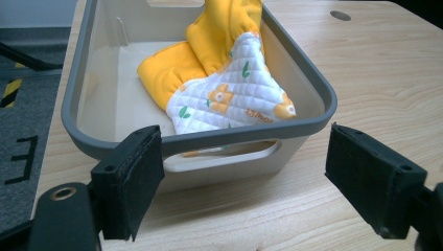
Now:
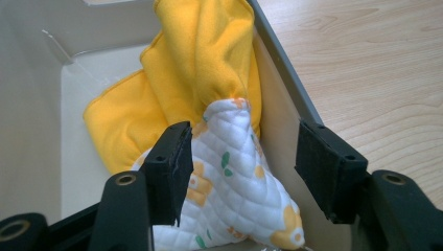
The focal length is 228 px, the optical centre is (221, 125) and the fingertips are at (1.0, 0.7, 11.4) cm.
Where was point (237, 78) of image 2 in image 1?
[255, 24]
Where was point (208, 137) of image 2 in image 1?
[232, 65]
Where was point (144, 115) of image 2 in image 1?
[185, 65]
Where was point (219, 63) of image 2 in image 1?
[245, 14]
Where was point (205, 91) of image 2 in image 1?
[235, 29]
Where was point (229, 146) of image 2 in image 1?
[248, 58]
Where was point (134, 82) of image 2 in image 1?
[178, 47]
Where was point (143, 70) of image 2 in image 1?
[186, 41]
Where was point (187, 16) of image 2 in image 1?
out of view
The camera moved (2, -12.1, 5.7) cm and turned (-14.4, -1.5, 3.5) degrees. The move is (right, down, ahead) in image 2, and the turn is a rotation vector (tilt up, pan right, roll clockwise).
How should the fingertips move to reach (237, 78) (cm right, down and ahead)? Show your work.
Same point in image 1: (255, 24)
Lens distortion: small
Without the rotation = (255, 24) rotated by (14.4, 1.5, -3.5) degrees = (258, -58)
Shift in y = -58 - 78 = -136 px
Pixels from centre = -58 - 125 = -183 px
Depth = (focal length * move down - pixels from centre * move ahead) / shift = (228 * (-12.1) - (-183) * 5.7) / (-136) = (-2758.8 - (-1043.1)) / (-136) = -1715.7 / (-136) = 12.6 cm
Right of the camera = (x - centre x) * depth / focal length = (237 - 221) * 12.6 / 228 = 0.9 cm
Down from the camera = (y - centre y) * depth / focal length = (78 - 125) * 12.6 / 228 = -2.6 cm
Offset = (right, down, depth) - fingertips = (0.9, -2.6, 12.6) - (1.0, 0.7, 11.4) = (-0.1, -3.3, 1.2) cm
Between the fingers? no
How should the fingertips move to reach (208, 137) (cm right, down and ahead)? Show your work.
Same point in image 1: (232, 65)
Lens distortion: small
Without the rotation = (232, 65) rotated by (14.4, 1.5, -3.5) degrees = (234, -3)
Shift in y = -3 - 137 = -140 px
Pixels from centre = -3 - 125 = -128 px
Depth = (focal length * move down - pixels from centre * move ahead) / shift = (228 * (-12.1) - (-128) * 5.7) / (-140) = (-2758.8 - (-729.6)) / (-140) = -2029.2 / (-140) = 14.5 cm
Right of the camera = (x - centre x) * depth / focal length = (208 - 221) * 14.5 / 228 = -0.8 cm
Down from the camera = (y - centre y) * depth / focal length = (137 - 125) * 14.5 / 228 = 0.8 cm
Offset = (right, down, depth) - fingertips = (-0.8, 0.8, 14.5) - (1.0, 0.7, 11.4) = (-1.8, 0.1, 3.1) cm
Between the fingers? no
